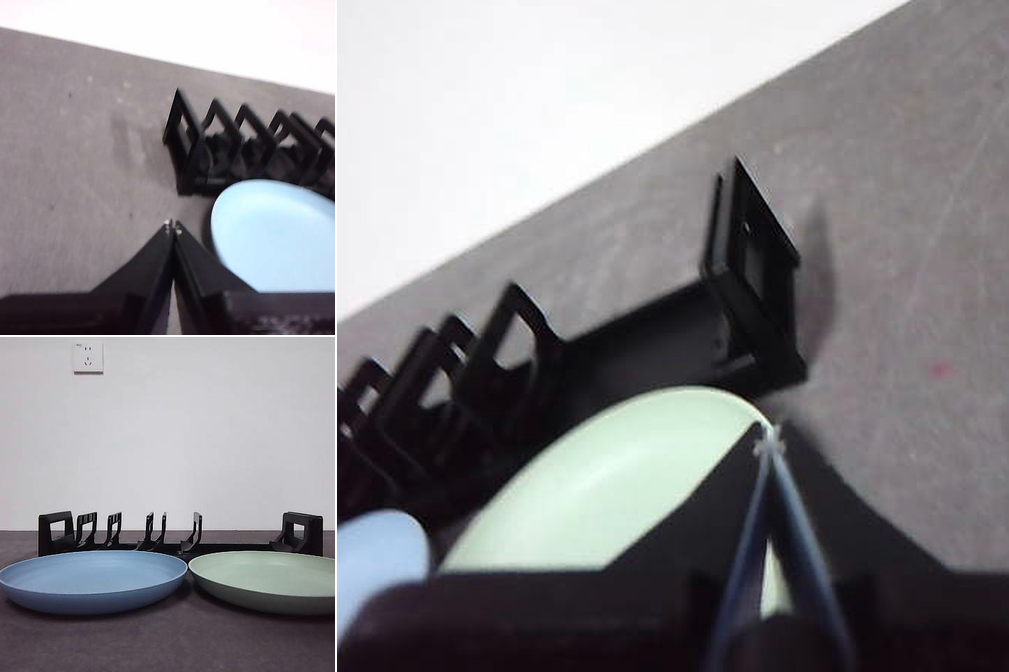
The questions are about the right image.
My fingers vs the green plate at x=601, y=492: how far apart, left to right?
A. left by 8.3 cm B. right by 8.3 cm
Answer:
A.
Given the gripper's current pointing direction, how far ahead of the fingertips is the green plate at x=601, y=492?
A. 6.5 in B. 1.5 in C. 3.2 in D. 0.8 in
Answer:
A.
